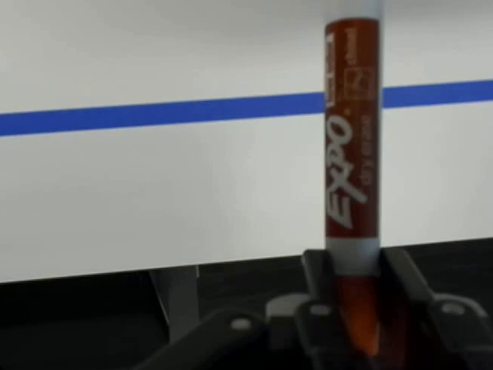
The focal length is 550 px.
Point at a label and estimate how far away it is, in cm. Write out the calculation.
Pixel: (353, 47)
Opposite edges: (352, 19), (352, 236)
Size in pixels = 236 - 19 = 217 px
Real size: about 6.3 cm
Distance = focal length * real size / size in pixels = 550 * 6.3 / 217 = 16.0 cm
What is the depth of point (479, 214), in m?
0.578
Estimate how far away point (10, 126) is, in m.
0.395
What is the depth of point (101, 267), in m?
0.593
